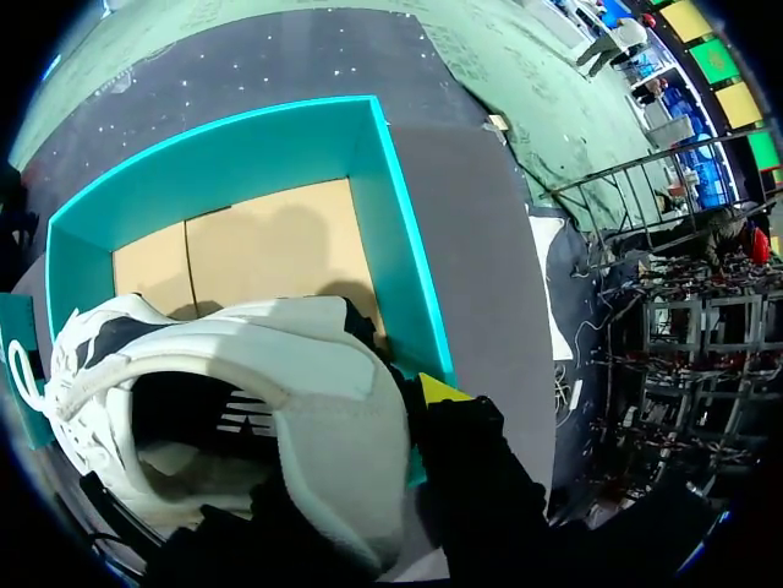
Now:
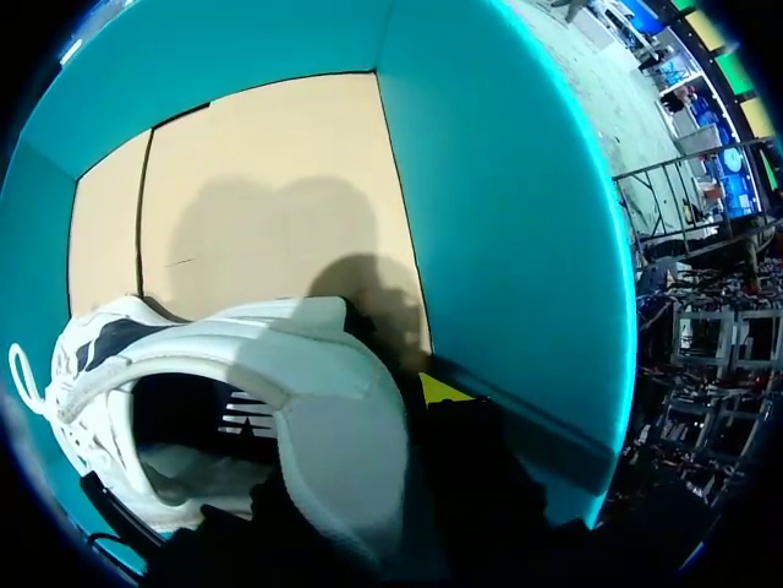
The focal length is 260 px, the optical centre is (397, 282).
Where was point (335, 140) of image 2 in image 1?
[327, 240]
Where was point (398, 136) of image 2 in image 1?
[366, 240]
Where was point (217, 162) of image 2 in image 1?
[250, 256]
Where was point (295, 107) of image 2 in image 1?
[296, 213]
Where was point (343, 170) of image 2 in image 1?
[334, 262]
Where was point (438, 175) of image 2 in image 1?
[387, 282]
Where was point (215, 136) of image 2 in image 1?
[243, 235]
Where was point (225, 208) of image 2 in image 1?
[264, 290]
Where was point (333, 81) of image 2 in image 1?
[319, 188]
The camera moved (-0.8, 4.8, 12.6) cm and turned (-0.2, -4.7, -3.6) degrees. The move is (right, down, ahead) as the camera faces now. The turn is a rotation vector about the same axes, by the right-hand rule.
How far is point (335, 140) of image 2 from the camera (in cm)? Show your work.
Match in image 1: (327, 240)
Lens distortion: too large to triangulate
Depth ≈ 16.0 cm
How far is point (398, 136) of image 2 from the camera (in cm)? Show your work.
Match in image 1: (366, 240)
Lens distortion: too large to triangulate
Depth ≈ 15.2 cm
